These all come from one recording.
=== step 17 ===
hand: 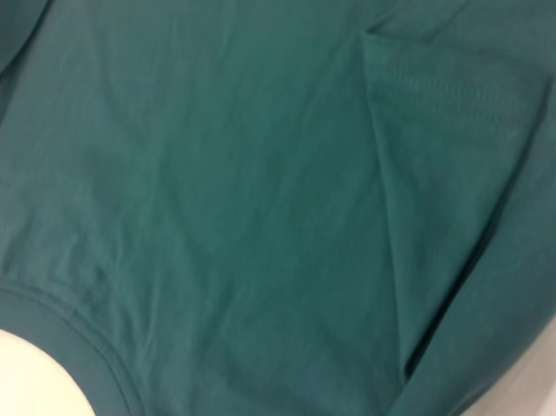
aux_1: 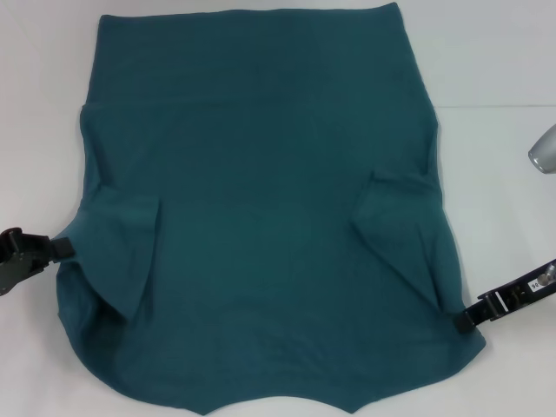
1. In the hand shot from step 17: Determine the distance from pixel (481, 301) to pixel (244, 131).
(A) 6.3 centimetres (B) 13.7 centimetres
(B) 13.7 centimetres
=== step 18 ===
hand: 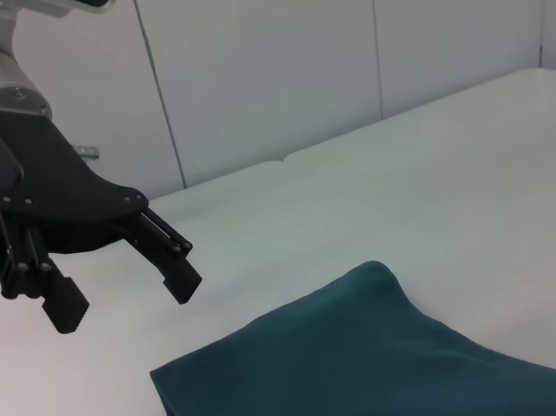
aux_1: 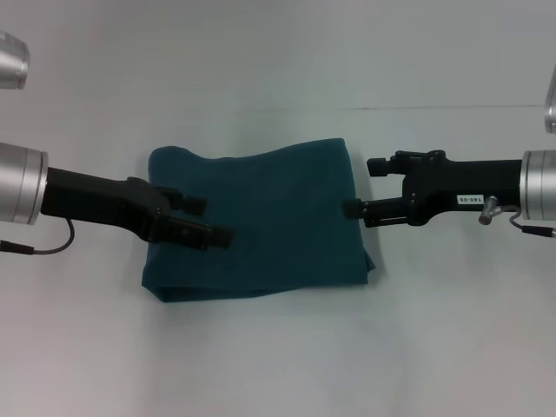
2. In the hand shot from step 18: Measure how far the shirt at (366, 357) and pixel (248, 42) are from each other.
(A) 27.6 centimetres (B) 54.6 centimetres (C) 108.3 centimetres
(B) 54.6 centimetres
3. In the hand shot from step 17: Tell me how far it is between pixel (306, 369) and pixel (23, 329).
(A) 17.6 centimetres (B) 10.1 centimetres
(A) 17.6 centimetres
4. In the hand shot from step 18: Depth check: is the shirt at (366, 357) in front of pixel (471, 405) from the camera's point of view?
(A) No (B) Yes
(A) No
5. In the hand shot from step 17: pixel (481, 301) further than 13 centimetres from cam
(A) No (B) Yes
(B) Yes
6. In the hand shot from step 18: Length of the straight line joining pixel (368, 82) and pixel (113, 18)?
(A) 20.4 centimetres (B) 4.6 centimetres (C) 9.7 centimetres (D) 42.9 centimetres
(D) 42.9 centimetres
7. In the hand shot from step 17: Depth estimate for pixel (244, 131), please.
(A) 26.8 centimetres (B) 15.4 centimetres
(A) 26.8 centimetres
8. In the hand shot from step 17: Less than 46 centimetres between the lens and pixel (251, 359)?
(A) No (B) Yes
(B) Yes
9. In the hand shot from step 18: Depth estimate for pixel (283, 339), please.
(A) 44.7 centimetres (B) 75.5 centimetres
(A) 44.7 centimetres
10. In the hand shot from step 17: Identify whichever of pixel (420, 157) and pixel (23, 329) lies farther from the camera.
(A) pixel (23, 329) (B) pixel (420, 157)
(A) pixel (23, 329)
